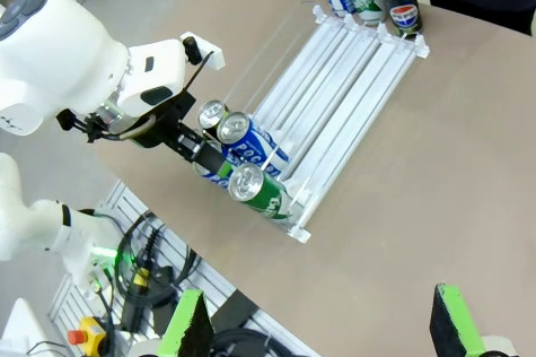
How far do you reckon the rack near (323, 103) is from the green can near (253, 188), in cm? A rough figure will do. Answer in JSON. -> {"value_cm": 24}
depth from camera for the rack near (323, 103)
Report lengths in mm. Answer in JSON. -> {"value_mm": 691}
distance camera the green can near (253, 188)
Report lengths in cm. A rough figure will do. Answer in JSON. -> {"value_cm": 51}
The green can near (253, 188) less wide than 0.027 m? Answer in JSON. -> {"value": false}
